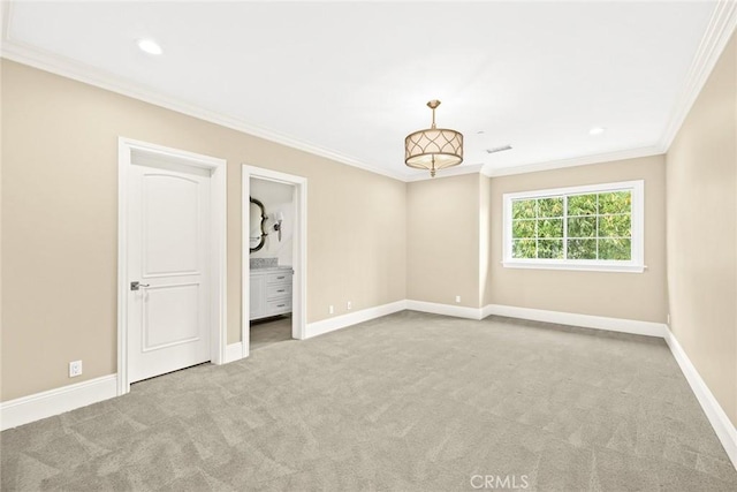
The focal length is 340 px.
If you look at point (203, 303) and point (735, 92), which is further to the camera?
point (203, 303)

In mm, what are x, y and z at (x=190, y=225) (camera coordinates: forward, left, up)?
(3504, 1822, 212)

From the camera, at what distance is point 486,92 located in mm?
3064

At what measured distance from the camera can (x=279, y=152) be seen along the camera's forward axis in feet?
14.0

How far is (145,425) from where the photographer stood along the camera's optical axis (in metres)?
2.40

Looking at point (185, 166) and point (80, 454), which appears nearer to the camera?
point (80, 454)

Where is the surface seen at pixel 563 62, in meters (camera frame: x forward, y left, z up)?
(2.57, -1.47, 1.38)

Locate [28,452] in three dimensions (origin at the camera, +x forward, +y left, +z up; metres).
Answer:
(2.08, 2.07, -1.25)

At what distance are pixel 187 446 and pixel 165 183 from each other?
7.66 feet

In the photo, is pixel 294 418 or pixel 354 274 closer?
pixel 294 418

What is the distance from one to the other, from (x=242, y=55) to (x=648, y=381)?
4477mm

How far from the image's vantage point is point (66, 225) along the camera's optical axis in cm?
261

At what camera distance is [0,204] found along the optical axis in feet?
7.62

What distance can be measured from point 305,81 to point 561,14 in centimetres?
189

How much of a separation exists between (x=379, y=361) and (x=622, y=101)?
3532 mm

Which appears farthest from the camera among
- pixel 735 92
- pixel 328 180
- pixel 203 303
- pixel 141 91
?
pixel 328 180

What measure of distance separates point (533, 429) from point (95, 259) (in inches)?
140

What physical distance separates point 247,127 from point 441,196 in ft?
11.8

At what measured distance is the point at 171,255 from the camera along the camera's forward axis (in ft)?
11.0

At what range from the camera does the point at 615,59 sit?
253 centimetres

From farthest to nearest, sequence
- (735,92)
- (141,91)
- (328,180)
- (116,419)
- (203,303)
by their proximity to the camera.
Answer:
(328,180) → (203,303) → (141,91) → (116,419) → (735,92)

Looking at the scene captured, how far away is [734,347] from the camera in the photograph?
6.84ft

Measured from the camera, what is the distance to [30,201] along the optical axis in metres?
2.45
